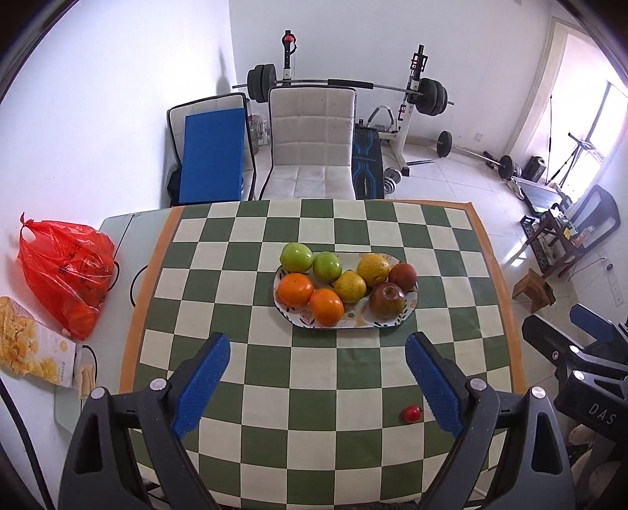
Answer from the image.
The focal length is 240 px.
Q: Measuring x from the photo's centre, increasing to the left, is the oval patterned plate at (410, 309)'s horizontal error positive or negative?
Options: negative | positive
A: negative
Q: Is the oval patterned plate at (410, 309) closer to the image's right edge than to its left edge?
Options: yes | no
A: yes
